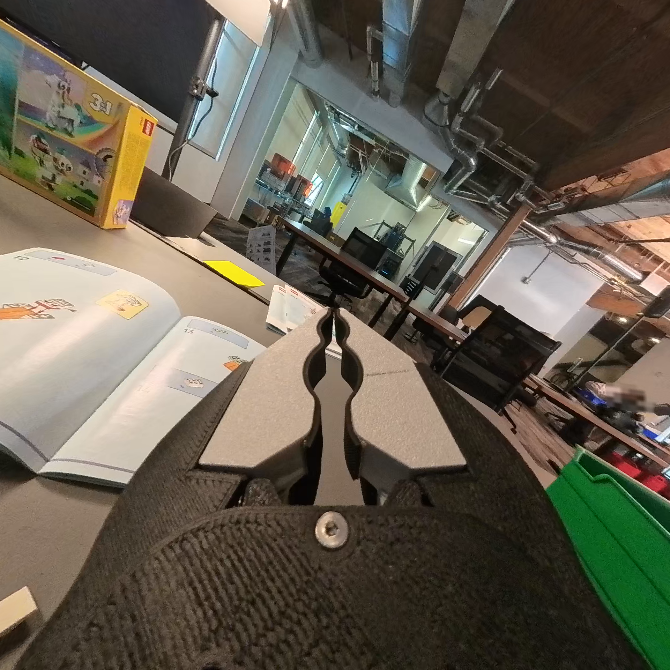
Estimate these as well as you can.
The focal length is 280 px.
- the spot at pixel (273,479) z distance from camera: 6.7 cm.
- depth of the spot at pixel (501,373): 189.3 cm.
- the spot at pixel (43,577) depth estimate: 9.6 cm.
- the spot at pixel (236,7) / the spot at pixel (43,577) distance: 85.6 cm.
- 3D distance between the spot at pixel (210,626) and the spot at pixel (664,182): 410.6 cm.
